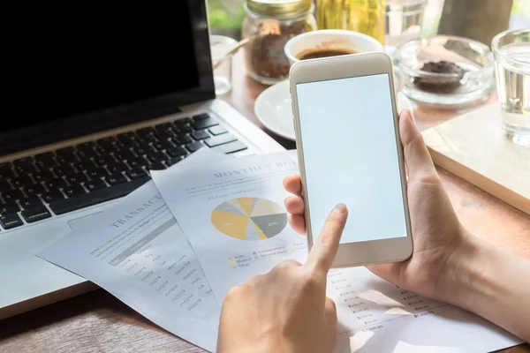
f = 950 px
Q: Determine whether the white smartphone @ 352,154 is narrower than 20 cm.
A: yes
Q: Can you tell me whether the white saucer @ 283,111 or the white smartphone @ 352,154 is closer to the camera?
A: white smartphone
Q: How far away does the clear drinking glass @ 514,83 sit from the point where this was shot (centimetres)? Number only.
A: 81.1
